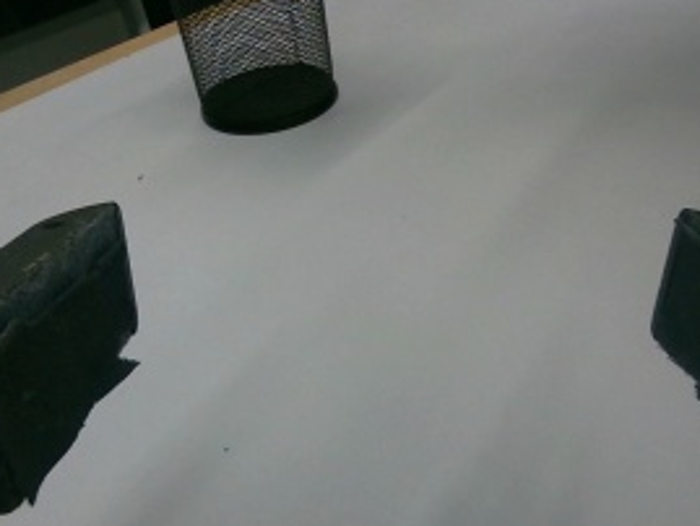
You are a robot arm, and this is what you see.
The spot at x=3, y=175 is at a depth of 315mm.
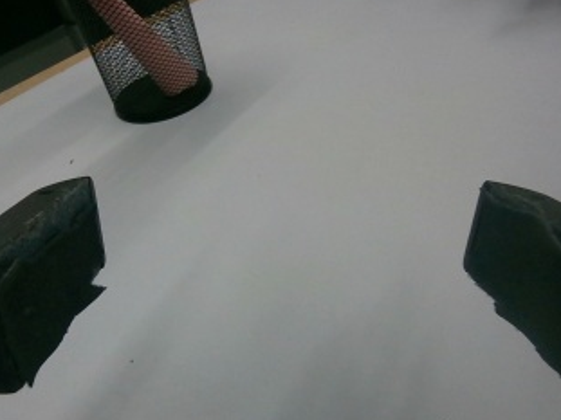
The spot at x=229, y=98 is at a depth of 309mm.
